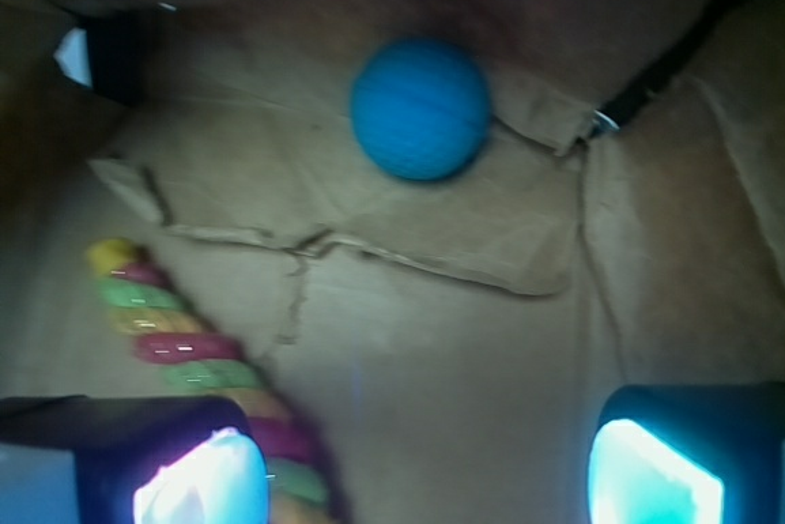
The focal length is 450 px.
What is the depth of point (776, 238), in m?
0.085
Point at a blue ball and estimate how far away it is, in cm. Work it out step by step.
Location: (422, 95)
Edges: (421, 38), (421, 180)
Apparent span = 180 - 38 = 142 px
Actual span ≈ 3.9 cm
Depth = focal length × actual span / apparent span = 450 × 3.9 / 142 = 12.4 cm
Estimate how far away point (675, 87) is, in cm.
9.9
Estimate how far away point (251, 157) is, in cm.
14.3
